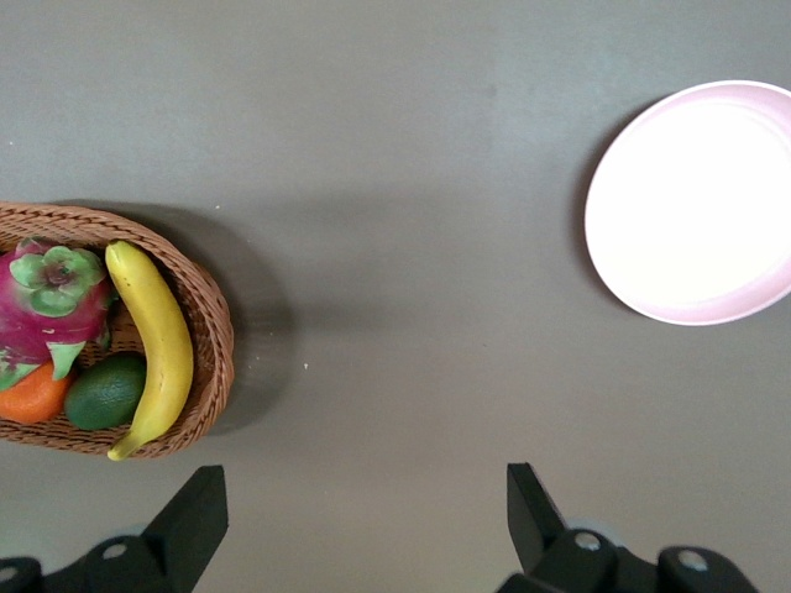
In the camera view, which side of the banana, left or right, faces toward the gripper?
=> right
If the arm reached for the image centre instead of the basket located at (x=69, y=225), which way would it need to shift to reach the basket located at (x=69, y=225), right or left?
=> left
